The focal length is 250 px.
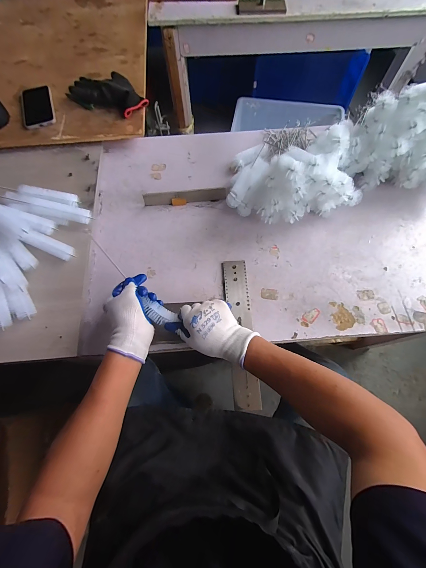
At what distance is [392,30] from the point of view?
106.0 centimetres

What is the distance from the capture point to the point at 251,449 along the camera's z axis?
521 millimetres

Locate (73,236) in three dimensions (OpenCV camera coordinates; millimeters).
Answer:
(-313, -107, 564)

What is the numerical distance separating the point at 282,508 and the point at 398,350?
1.001 m

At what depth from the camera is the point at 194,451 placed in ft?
1.767

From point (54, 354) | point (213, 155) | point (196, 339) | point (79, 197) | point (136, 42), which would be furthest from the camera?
point (136, 42)

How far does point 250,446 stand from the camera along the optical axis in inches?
20.68

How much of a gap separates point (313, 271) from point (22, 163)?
2.566ft

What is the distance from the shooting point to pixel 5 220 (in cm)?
52.4

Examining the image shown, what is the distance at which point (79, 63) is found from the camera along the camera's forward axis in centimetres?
79.3

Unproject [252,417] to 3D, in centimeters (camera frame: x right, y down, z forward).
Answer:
(8.7, 29.7, 56.0)

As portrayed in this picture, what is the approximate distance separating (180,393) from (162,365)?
148 millimetres

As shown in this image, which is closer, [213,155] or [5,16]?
[213,155]

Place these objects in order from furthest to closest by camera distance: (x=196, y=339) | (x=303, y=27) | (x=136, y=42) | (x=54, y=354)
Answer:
(x=303, y=27) → (x=136, y=42) → (x=54, y=354) → (x=196, y=339)

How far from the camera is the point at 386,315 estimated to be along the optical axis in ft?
1.704

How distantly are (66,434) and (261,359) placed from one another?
0.293m

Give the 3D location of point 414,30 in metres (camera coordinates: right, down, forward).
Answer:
(0.841, -1.062, 1.054)

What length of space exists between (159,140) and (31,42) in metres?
0.621

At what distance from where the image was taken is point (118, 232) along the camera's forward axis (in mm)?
606

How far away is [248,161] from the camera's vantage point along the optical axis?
0.650 meters

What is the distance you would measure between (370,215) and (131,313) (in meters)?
0.585

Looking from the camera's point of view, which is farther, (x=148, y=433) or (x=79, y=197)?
(x=79, y=197)
